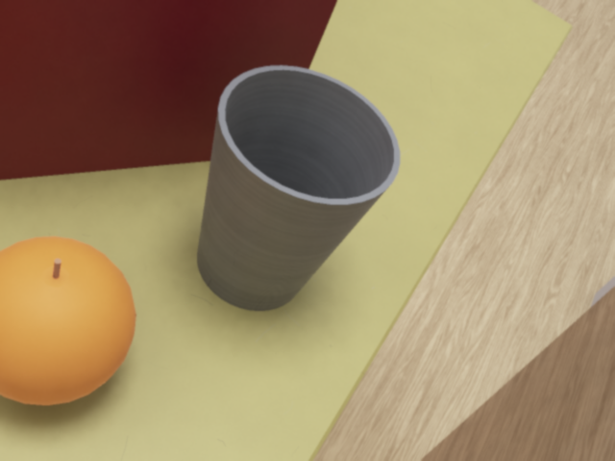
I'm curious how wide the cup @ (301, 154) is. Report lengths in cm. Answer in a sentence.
The breadth of the cup @ (301, 154) is about 7.7cm.
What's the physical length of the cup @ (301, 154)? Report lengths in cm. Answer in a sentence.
The physical length of the cup @ (301, 154) comes to roughly 11.8cm.
